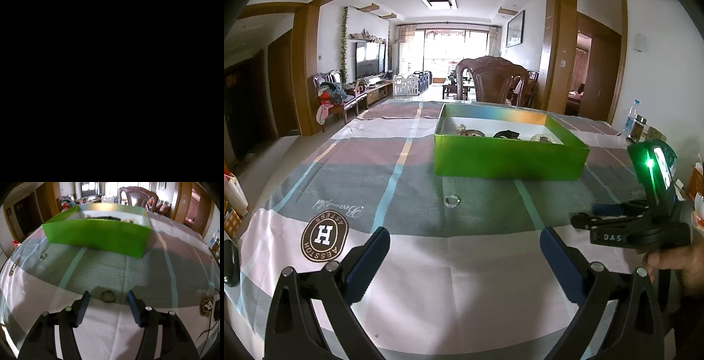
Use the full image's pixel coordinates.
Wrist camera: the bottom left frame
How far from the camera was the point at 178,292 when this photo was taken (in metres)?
0.122

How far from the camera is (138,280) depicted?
141mm

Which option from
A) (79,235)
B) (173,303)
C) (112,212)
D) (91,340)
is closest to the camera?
(91,340)

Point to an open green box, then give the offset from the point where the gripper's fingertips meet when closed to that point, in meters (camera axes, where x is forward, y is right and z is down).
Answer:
[96,239], offset (0.033, -0.027, -0.100)

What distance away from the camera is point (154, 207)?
59.5 centimetres

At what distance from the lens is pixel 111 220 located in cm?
11.9

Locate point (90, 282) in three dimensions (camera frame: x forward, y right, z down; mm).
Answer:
(139, -31, 19)

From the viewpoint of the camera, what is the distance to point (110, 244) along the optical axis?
162 mm

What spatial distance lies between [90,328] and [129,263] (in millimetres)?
134

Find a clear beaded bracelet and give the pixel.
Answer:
(42,256)

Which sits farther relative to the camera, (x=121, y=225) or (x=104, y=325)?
(x=121, y=225)

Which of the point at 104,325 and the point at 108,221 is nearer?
the point at 104,325

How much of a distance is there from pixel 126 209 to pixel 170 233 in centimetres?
20.6

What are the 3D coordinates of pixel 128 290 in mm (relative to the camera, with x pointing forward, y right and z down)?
(131, 31, 31)

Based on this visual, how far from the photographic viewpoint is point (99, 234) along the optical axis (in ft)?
0.487

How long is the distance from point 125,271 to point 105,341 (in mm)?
121

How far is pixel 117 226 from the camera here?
0.409ft

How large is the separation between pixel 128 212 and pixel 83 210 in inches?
7.56

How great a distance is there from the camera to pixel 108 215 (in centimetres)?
27.9
